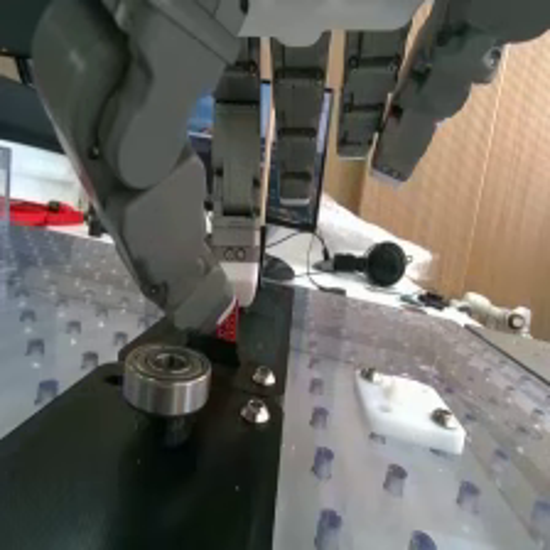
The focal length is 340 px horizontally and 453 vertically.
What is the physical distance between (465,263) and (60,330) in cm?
281.7

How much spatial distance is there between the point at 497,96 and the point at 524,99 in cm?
22.2

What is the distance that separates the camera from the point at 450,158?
2473 millimetres

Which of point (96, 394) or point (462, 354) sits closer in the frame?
point (96, 394)

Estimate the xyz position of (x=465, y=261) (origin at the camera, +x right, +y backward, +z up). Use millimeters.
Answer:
(1413, -2532, 71)

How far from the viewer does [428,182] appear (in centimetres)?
247.4

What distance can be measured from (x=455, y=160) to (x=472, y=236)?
1.482 feet

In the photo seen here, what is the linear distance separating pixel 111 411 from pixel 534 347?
38.4cm

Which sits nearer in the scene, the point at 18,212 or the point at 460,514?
the point at 460,514

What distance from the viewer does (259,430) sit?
0.106 metres

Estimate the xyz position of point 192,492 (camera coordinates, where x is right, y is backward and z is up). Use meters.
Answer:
(-0.020, -0.079, -0.039)

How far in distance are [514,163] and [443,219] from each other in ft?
2.122

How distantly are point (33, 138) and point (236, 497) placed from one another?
1.359 meters

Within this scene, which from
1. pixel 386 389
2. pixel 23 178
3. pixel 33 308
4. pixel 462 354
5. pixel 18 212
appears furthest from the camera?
pixel 23 178

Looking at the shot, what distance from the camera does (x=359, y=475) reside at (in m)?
0.109

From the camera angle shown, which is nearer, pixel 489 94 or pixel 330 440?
pixel 330 440

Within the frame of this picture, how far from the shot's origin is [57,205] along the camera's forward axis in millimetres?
891

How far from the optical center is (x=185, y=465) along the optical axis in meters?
0.087

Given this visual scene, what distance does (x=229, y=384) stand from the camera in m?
0.129

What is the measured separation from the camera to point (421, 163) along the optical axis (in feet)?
8.082

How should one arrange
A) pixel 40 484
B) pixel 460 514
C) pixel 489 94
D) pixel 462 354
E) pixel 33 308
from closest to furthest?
pixel 40 484 < pixel 460 514 < pixel 33 308 < pixel 462 354 < pixel 489 94

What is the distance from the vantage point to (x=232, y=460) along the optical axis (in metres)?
0.092

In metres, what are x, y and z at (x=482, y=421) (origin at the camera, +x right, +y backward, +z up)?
(0.097, -0.159, -0.053)
